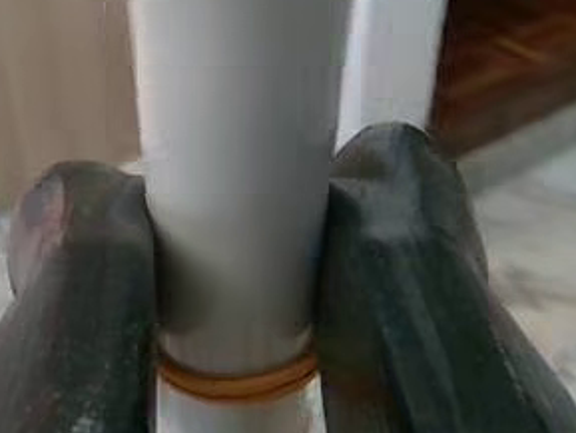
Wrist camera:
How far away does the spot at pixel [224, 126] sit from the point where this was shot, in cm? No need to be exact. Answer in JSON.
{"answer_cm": 8}
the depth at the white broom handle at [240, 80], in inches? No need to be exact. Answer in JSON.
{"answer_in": 3}
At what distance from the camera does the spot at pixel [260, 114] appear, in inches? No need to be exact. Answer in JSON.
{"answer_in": 3}
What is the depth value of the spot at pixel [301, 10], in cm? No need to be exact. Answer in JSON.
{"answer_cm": 7}
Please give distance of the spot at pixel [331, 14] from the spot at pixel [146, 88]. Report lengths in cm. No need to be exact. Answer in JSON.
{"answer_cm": 2}
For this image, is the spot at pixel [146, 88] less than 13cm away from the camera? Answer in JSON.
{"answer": true}
